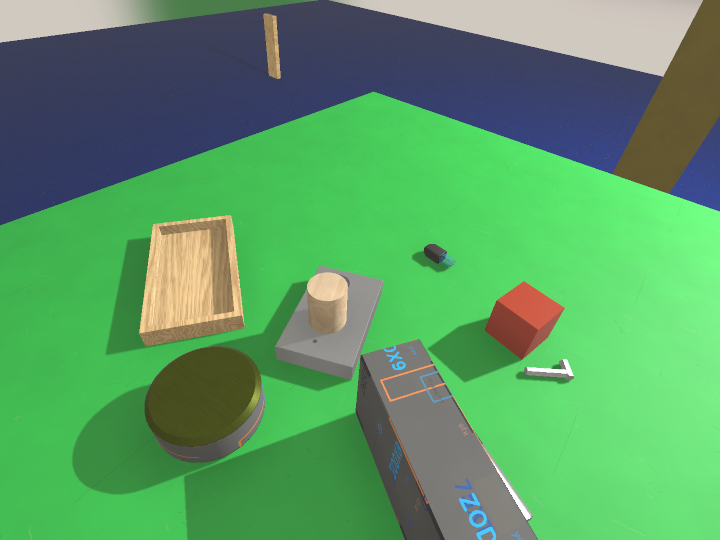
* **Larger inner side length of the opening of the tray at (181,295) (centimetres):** 16 cm
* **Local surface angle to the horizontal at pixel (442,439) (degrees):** 0 deg
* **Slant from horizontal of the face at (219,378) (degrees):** 0 deg
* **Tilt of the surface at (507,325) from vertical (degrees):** 0 deg
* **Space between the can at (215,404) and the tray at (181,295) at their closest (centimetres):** 4 cm
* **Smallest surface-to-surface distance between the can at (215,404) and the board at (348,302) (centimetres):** 3 cm
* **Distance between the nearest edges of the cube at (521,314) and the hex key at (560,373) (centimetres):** 1 cm
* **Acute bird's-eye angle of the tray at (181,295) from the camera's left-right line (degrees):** 73 deg
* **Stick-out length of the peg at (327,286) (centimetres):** 4 cm
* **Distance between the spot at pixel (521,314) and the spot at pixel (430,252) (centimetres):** 14 cm
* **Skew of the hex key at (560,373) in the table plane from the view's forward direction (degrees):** 90 deg
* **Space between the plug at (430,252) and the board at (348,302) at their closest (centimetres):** 8 cm
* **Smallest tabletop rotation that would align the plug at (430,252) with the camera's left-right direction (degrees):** 47 deg
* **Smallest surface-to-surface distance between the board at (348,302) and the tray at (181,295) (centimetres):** 4 cm
